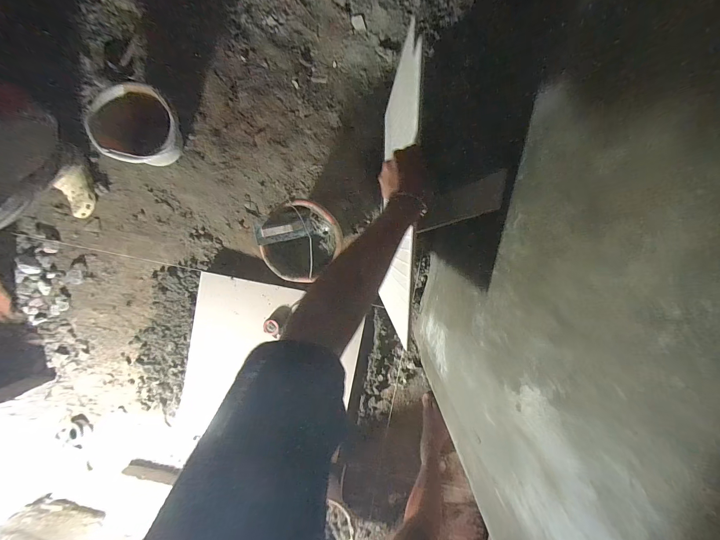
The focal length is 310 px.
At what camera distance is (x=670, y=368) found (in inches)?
8.29

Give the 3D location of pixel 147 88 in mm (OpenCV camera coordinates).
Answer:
(-652, -556, 957)

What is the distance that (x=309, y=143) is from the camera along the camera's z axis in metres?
1.068

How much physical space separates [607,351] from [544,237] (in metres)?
0.173

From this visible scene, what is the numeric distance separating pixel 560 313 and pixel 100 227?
1.429 metres

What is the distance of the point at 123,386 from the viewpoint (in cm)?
118.8

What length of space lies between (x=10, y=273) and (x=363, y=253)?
130.8cm

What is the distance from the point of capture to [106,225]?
45.01 inches

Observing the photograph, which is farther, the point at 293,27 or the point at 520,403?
the point at 293,27

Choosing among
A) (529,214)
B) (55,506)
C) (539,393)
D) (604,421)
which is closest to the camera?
(604,421)

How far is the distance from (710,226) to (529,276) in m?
0.218

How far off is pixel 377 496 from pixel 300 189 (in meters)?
1.160

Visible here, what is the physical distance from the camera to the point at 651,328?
9.11 inches

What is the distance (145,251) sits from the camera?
113.0cm

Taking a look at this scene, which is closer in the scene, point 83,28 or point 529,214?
point 529,214

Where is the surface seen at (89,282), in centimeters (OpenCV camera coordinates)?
(-100.0, 4.5, 115.4)

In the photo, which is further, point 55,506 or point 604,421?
point 55,506

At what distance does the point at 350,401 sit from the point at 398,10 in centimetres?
132.3

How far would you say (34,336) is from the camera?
3.837 ft

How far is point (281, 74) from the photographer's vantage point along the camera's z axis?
3.450 feet

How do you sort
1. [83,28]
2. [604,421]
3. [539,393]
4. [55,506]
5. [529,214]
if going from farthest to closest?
[55,506] > [83,28] > [529,214] > [539,393] > [604,421]

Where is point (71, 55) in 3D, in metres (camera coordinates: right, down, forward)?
(-0.931, -0.693, 1.008)

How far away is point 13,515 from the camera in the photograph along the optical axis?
3.443 feet
